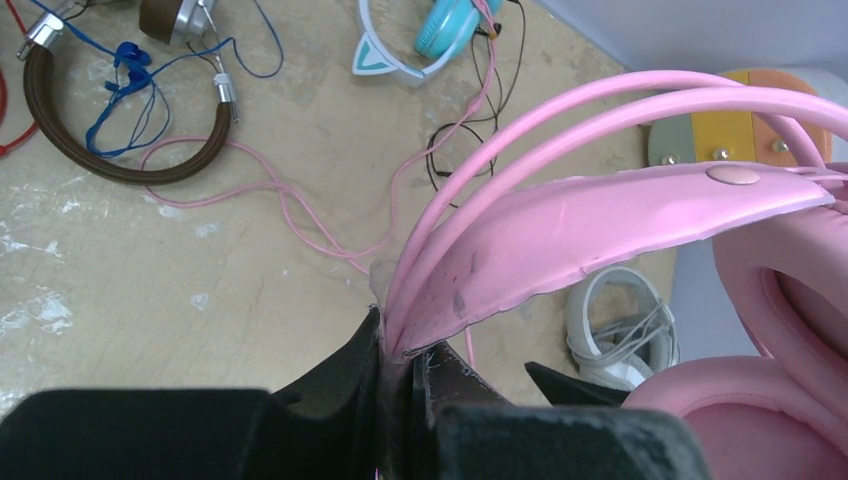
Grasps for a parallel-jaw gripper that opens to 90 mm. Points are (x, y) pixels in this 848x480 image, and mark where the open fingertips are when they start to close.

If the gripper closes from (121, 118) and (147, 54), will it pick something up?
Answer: No

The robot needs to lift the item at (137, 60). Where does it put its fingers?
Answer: [[66, 53], [169, 79]]

